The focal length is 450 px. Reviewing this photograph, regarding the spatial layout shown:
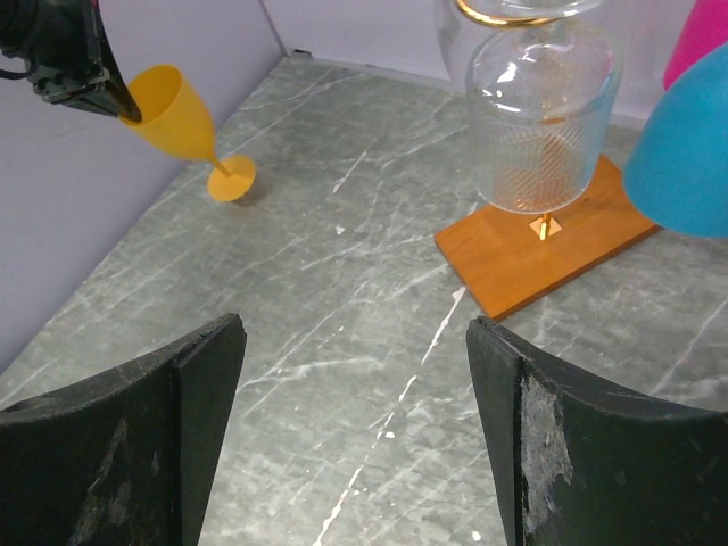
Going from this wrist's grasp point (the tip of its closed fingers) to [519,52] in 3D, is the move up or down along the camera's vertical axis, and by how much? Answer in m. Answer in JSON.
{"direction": "up", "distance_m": 0.108}

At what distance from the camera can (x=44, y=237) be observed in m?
0.607

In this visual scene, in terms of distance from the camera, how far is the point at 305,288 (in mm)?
544

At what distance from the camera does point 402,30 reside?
650 millimetres

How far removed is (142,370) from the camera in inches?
3.60

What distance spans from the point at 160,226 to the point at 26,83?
0.758 feet

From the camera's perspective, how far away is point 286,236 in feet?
1.946

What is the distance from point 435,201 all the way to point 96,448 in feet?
1.692

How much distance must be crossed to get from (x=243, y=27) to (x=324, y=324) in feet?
1.810

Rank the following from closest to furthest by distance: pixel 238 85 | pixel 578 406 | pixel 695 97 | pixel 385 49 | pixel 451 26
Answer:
pixel 578 406
pixel 695 97
pixel 451 26
pixel 385 49
pixel 238 85

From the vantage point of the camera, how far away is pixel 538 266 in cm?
45.7

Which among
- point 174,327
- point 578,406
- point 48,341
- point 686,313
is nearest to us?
point 578,406

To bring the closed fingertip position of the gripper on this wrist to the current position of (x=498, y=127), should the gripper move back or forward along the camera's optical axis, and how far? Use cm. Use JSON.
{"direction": "forward", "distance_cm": 5.8}

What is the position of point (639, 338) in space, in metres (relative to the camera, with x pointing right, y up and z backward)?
(0.251, -0.064, -0.416)

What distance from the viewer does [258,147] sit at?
697 mm

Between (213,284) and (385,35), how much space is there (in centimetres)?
44.9

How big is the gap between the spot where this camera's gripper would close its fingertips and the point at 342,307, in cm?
36.9

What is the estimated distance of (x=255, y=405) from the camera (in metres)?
0.486

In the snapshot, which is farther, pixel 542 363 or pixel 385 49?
pixel 385 49

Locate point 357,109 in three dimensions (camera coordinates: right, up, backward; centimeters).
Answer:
(-2.3, 24.3, -68.0)

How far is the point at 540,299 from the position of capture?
0.460 meters

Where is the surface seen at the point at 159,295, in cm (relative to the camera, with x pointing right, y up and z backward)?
(-28.7, -3.4, -60.0)

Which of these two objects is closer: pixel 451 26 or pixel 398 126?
pixel 451 26

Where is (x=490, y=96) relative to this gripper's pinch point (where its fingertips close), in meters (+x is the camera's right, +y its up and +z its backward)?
(0.057, 0.096, -0.054)

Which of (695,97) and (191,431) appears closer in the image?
(191,431)

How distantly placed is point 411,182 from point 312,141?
0.605ft

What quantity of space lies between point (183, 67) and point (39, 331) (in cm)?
44.7
